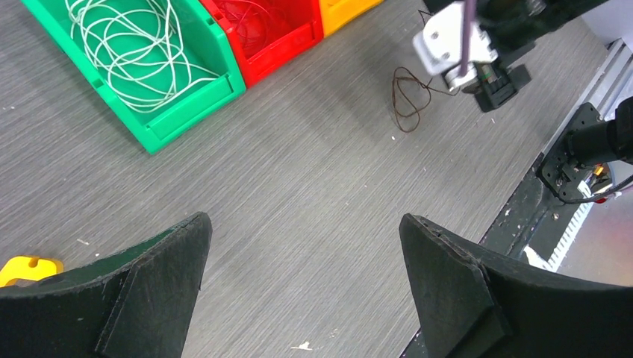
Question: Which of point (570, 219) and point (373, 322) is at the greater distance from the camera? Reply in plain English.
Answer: That would be point (570, 219).

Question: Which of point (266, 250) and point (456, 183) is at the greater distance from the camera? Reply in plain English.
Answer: That would be point (456, 183).

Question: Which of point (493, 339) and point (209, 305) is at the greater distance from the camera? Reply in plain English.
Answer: That would be point (209, 305).

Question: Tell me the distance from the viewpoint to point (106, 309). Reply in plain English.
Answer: 7.1 cm from the camera.

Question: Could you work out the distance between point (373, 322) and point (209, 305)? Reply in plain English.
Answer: ~18.9 cm

